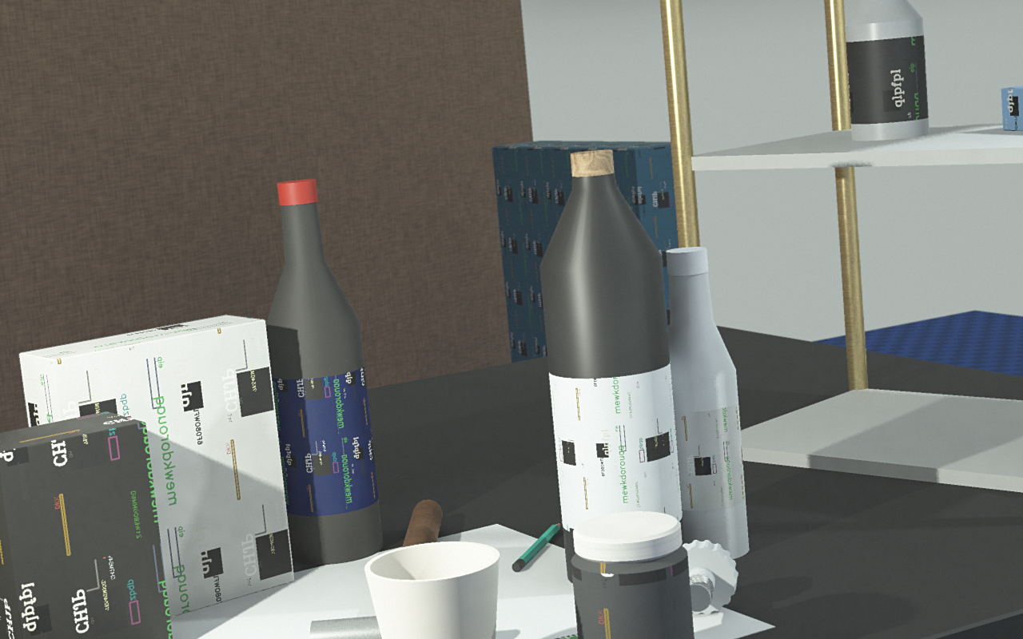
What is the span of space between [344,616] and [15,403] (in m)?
3.316

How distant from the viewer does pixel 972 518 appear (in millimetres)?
1397

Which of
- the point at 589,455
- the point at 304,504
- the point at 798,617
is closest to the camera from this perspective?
the point at 798,617

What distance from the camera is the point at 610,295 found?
126.4cm

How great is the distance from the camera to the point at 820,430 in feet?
5.537

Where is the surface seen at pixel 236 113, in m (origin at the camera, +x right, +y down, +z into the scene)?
(-0.774, -0.580, 5.107)

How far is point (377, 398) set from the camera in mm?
2112

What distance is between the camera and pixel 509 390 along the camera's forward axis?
2082 millimetres

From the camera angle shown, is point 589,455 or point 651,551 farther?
point 589,455

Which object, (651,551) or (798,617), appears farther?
(798,617)

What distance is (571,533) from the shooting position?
4.309 ft

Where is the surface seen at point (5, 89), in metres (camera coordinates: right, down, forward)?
(-1.226, -0.559, 4.397)

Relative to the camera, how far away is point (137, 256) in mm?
4779

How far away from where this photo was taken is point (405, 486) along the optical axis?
166.8cm

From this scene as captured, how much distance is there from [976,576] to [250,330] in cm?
55.4

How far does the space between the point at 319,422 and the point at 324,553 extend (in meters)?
0.106

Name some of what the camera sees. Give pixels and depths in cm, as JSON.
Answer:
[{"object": "bolt", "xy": [710, 576], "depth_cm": 121.0}, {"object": "pencil", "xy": [535, 548], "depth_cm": 140.2}]

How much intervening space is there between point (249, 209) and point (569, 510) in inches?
155.53
